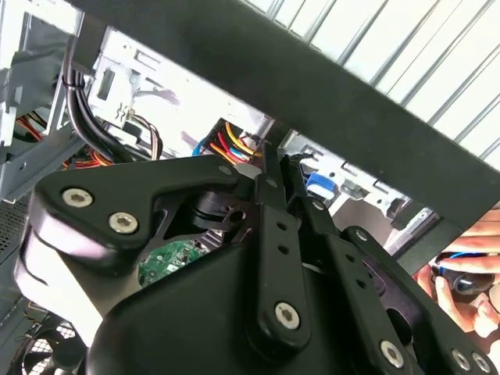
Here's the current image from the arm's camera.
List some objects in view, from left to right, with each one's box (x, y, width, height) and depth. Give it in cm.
black computer fan: [9, 327, 78, 48], 34.7 cm
black cable bundle: [62, 38, 72, 125], 20.1 cm
green circuit board: [138, 241, 67, 46], 41.1 cm
metal wire rack: [242, 0, 258, 170], 29.4 cm

